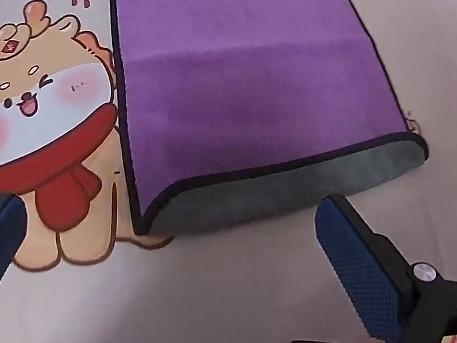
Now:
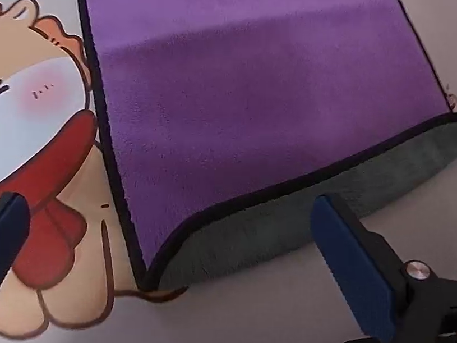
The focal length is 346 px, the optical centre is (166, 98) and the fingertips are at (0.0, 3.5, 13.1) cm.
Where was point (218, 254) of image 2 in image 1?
[196, 215]
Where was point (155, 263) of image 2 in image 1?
[146, 215]
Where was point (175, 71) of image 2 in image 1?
[178, 80]
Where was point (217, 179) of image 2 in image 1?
[201, 160]
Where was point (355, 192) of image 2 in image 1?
[311, 184]
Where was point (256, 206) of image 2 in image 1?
[227, 183]
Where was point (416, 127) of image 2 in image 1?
[372, 140]
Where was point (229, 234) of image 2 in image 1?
[204, 201]
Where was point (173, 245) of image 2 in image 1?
[160, 203]
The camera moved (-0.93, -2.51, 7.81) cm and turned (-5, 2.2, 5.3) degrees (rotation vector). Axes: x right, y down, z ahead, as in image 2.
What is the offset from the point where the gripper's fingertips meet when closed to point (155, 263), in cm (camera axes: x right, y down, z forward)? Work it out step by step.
In image 1: (146, 215)
Lens distortion: too large to triangulate
Depth ≈ 16.4 cm
Right of the camera ≈ -0.6 cm
Down from the camera ≈ 8.5 cm
Offset = (right, down, depth) - fingertips = (-0.6, 8.5, 16.4) - (0.0, 3.5, 13.1) = (-0.6, 5.0, 3.3) cm
Between the fingers? no
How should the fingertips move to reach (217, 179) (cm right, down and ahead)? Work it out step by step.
In image 1: (201, 160)
Lens distortion: small
Corrected for the turn = (201, 160) rotated by (5, -2.2, -5.3) degrees = (191, 126)
Shift in y = 126 - 179 = -53 px
Pixels from centre = 126 - 98 = 28 px
Depth = (focal length * move down - pixels from centre * move ahead) / shift = (346 * (-2.51) - 28 * 7.81) / (-53) = (-868.46 - 218.68) / (-53) = -1087.14 / (-53) = 20.5 cm
Right of the camera = (x - centre x) * depth / focal length = (217 - 166) * 20.5 / 346 = 3.0 cm
Down from the camera = (y - centre y) * depth / focal length = (179 - 98) * 20.5 / 346 = 4.8 cm
Offset = (right, down, depth) - fingertips = (3.0, 4.8, 20.5) - (0.0, 3.5, 13.1) = (3.0, 1.3, 7.4) cm
Between the fingers? no
